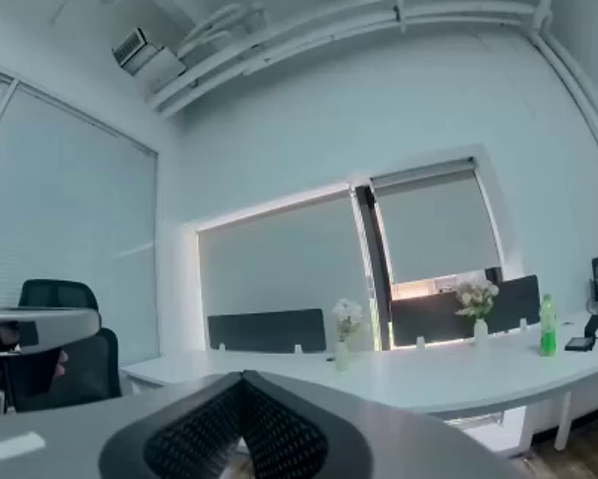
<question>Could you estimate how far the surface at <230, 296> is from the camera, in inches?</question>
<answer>59.6</answer>
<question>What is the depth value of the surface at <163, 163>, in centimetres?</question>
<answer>153.7</answer>
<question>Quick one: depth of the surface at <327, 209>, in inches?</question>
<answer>56.6</answer>
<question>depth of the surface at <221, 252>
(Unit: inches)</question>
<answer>63.1</answer>
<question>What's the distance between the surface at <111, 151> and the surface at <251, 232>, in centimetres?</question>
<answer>111.1</answer>
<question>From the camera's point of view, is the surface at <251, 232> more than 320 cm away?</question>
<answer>no</answer>
